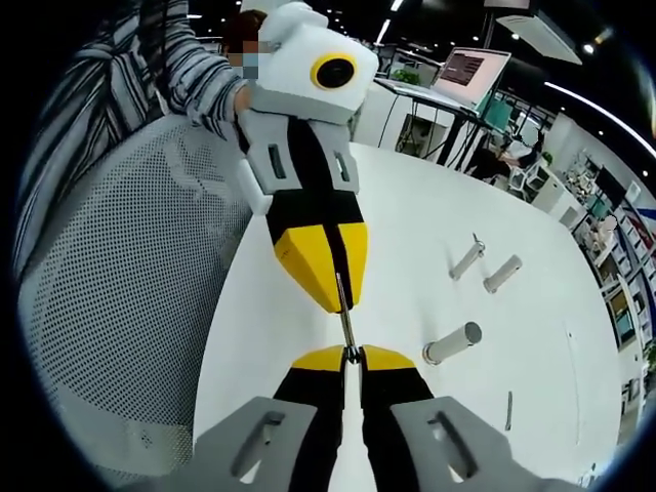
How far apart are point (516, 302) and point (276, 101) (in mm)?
382

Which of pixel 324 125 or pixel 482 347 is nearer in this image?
pixel 324 125

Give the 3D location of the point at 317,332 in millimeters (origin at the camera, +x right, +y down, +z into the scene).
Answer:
(-22, 74, 184)

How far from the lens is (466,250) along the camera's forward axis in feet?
0.972

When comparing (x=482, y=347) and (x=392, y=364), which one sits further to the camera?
(x=482, y=347)

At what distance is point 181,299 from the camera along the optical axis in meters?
0.165

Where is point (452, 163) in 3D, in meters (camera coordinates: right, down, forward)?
(1.025, -0.801, 1.696)

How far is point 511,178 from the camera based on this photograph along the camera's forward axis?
1.701m

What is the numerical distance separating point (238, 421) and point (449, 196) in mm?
459

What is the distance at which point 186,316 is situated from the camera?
0.166m

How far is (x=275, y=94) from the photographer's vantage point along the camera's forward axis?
3.86 inches

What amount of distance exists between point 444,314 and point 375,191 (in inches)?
8.66

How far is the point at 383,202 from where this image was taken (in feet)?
1.077

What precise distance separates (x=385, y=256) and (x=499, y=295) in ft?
0.616

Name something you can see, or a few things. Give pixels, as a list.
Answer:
- mesh chair (133,306)

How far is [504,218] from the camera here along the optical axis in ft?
1.321

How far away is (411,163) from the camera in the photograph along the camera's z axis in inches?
17.76

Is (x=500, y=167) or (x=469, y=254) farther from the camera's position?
(x=500, y=167)
